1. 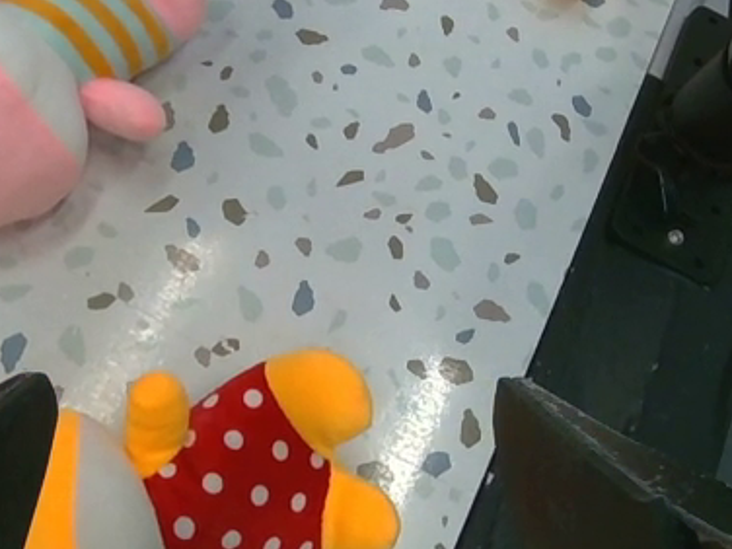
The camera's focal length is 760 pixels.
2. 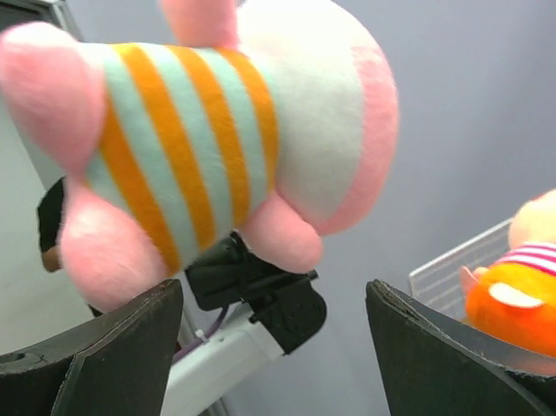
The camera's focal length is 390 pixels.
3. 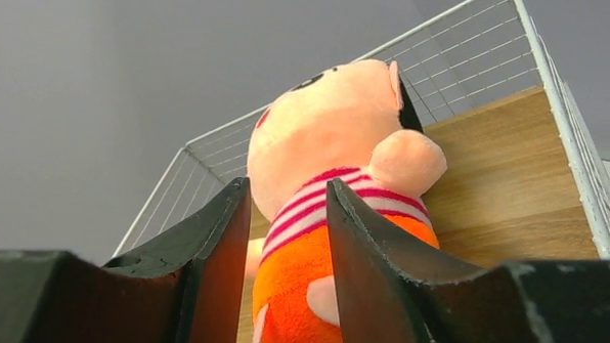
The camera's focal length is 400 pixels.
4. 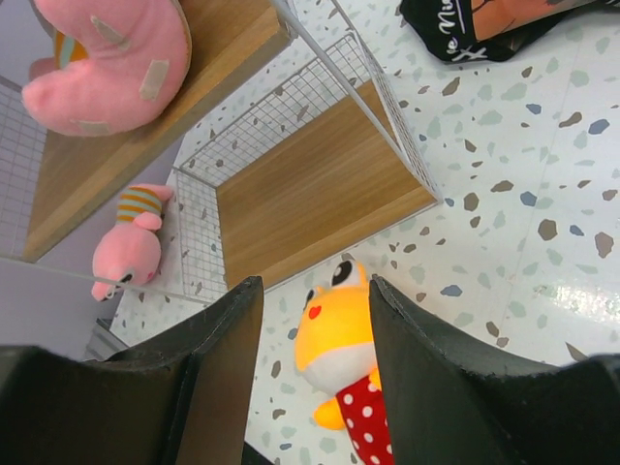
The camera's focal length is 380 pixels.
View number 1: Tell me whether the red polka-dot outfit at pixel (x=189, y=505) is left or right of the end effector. left
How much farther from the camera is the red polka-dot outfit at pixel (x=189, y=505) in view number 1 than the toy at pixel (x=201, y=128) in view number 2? 146 mm
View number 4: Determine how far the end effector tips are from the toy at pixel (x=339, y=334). roughly 171 mm
